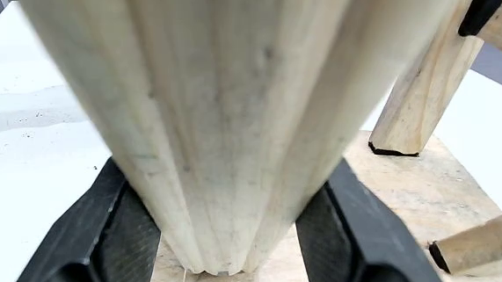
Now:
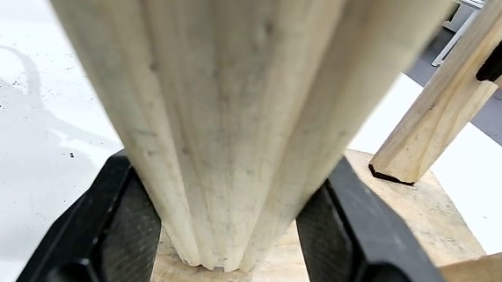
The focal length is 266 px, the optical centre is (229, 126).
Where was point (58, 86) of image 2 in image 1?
[74, 110]
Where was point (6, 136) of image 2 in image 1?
[37, 160]
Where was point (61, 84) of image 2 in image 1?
[76, 108]
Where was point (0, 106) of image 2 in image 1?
[28, 136]
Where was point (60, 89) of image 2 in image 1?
[76, 112]
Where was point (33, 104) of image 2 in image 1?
[56, 130]
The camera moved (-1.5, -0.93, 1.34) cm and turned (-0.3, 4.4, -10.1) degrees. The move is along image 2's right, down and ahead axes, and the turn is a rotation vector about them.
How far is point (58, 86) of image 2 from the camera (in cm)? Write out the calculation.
Same point in image 1: (74, 110)
Lens distortion: small
Corrected for the turn = (74, 110) rotated by (0.3, -4.4, 10.1) degrees = (51, 78)
Shift in y = 78 - 86 = -8 px, too small to triangulate
Estimated depth ≈ 22.6 cm
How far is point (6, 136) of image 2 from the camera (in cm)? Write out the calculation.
Same point in image 1: (37, 160)
Lens distortion: small
Corrected for the turn = (37, 160) rotated by (0.3, -4.4, 10.1) degrees = (1, 122)
Shift in y = 122 - 136 = -14 px
Pixels from centre = 122 - 126 = -4 px
Depth = (focal length · move down - pixels from centre · move ahead) / shift = (266 · (-0.93) - (-4) · 1.34) / (-14) = (-247.38 - (-5.36)) / (-14) = -242.02 / (-14) = 17.3 cm
